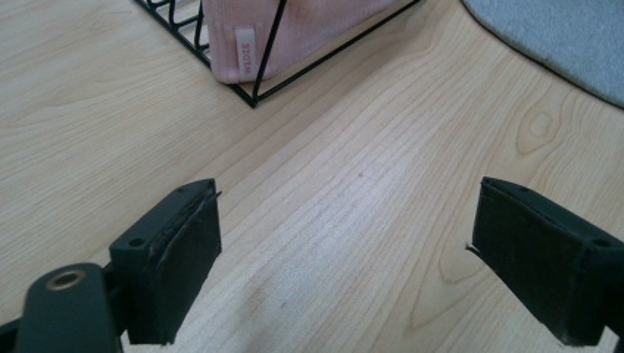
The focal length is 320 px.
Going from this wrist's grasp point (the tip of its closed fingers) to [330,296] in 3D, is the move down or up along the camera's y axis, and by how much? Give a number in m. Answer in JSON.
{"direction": "down", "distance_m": 0.048}

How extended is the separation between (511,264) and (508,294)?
0.281 ft

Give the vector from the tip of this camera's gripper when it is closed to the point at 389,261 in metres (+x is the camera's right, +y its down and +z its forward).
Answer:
(0.028, 0.034, 0.043)

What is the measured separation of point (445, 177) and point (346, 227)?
0.217 feet

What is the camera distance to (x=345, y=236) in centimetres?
16.2

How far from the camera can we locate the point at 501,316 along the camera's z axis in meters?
0.146

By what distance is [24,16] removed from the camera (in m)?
0.232

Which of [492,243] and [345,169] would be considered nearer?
[492,243]

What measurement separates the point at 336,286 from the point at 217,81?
0.149 m

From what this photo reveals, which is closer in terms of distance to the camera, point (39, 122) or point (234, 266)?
point (234, 266)

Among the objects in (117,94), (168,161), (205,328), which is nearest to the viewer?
(205,328)

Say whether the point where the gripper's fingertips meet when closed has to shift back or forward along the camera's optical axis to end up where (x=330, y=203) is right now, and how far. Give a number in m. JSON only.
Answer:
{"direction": "forward", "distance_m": 0.057}

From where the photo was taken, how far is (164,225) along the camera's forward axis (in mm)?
70

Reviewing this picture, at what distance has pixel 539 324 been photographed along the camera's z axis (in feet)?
0.474

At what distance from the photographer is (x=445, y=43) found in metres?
0.243

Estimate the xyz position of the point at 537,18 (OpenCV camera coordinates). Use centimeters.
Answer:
(18.4, -12.9, 25.8)

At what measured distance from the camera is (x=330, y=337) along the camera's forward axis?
0.138 m

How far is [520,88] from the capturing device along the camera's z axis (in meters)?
0.222

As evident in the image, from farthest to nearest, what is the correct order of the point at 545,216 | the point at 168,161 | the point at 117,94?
the point at 117,94 > the point at 168,161 > the point at 545,216

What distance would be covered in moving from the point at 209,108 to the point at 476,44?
8.02 inches

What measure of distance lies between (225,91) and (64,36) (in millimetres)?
130

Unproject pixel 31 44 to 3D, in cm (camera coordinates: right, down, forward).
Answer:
(-19.3, -9.1, 21.8)

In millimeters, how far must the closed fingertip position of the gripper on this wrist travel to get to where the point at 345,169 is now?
69

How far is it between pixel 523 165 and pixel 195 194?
0.617 ft

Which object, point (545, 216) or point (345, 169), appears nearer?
point (545, 216)

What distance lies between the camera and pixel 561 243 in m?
0.067

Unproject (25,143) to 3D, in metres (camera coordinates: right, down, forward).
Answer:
(-0.162, -0.019, 0.179)
